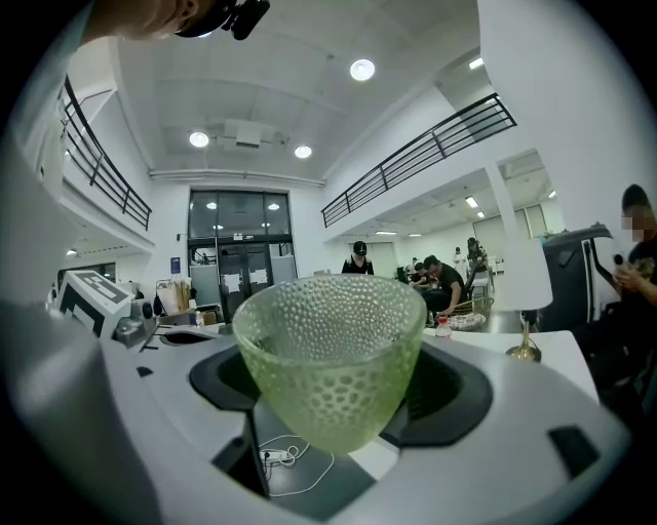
(1) Quick one: depth of the spot at x=283, y=245?
Solution: The camera is 5.61 meters from the spot at x=283, y=245.
(2) How far does the camera sit from the spot at x=385, y=214?
Solution: 3.89 meters, roughly.
(3) Estimate the extra distance from the camera to the spot at x=286, y=271 compared with the spot at x=302, y=132.
Solution: Roughly 1.54 meters farther from the camera.
(4) Work out which of the spot at x=454, y=193 and the spot at x=226, y=317 is closer to the camera.
Solution: The closer one is the spot at x=454, y=193.
(5) i need the depth for the spot at x=265, y=152
Solution: 4.33 meters.
